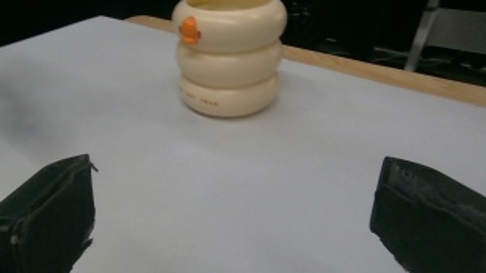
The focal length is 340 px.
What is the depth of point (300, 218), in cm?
22.4
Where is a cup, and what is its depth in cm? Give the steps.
Pixel: (227, 53)
Endpoints: (176, 53), (281, 53)
Size in pixels = 281 - 176 = 105 px
Physical size ≈ 9.6 cm
Distance from the camera = focal length · physical size / size in pixels = 340 · 9.6 / 105 = 31.1 cm
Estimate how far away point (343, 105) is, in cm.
33.6
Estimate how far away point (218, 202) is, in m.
0.238
